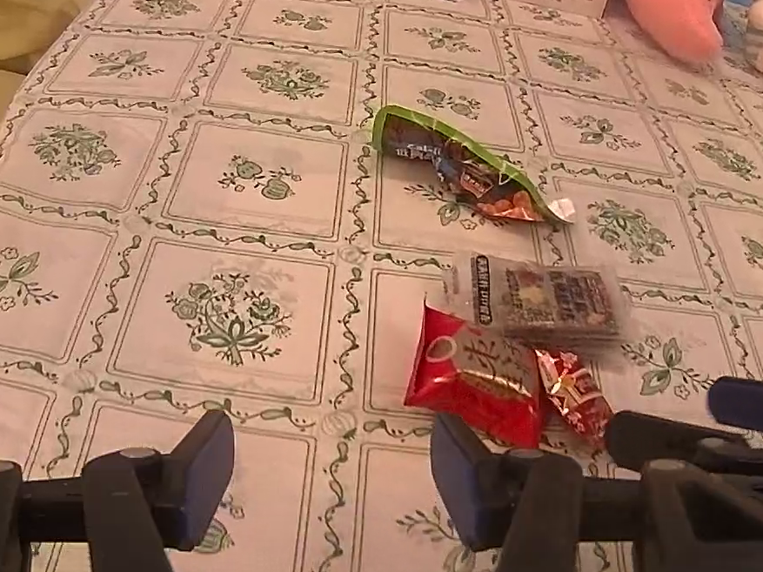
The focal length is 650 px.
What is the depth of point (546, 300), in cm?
26.3
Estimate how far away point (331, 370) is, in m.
0.255
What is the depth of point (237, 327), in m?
0.263
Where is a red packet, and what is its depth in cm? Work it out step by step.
Location: (474, 374)
Opposite edges: (416, 355), (540, 404)
Size in the image = √((540 - 416)² + (404 - 355)²) = 133 px
Real size ≈ 4.9 cm
Distance = focal length × real size / size in the image = 650 × 4.9 / 133 = 23.9 cm
